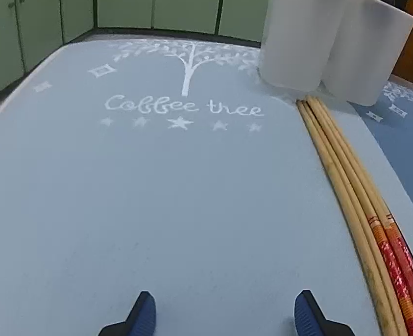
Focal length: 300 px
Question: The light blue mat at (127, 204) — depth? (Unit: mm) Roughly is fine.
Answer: 162 mm

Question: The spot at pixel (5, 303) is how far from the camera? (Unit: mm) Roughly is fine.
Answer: 108 mm

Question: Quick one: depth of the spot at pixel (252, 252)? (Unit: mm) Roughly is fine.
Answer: 146 mm

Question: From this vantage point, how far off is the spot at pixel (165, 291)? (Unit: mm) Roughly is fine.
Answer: 125 mm

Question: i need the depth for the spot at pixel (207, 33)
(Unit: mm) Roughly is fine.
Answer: 2004 mm

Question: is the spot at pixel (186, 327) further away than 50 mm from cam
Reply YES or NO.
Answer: YES

